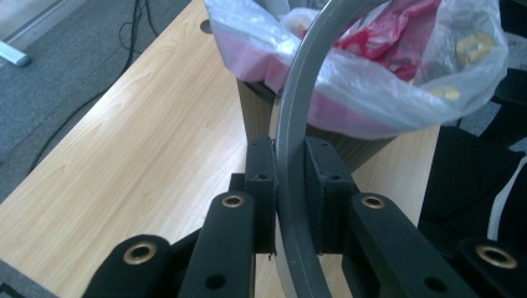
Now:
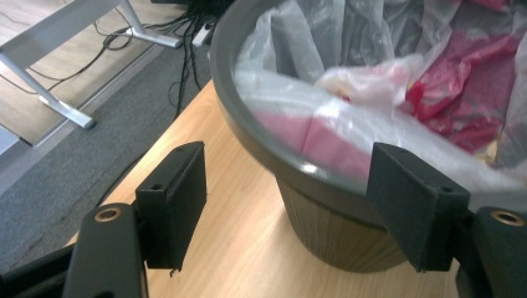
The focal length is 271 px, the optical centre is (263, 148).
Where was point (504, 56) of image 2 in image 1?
[431, 11]
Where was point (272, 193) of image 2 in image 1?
[235, 129]
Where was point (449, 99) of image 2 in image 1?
[388, 45]
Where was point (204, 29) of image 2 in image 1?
out of view
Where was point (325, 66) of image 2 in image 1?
[292, 6]
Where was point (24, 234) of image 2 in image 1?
out of view
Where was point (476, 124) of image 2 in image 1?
[405, 66]
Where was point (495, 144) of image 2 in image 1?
[413, 79]
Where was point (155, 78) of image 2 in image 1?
[103, 15]
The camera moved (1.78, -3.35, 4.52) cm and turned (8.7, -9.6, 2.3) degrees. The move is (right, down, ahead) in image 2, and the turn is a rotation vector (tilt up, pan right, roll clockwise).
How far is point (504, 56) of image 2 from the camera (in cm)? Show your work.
Match in image 1: (431, 11)
Lens distortion: small
Without the rotation = (431, 11) rotated by (-8.7, 9.6, -2.3) degrees = (481, 38)
Disparity in x = 481 − 504 = -23 px
Pixels from centre = 481 − 263 = 218 px
Depth = (focal length × move right − pixels from centre × move ahead) / disparity = (271 × 1.78 − 218 × 4.52) / (-23) = (482.38 − 985.36) / (-23) = -502.98 / (-23) = 21.9 cm
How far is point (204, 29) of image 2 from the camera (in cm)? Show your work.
Match in image 1: out of view, so can't triangulate
Estimated depth ≈ 176.7 cm
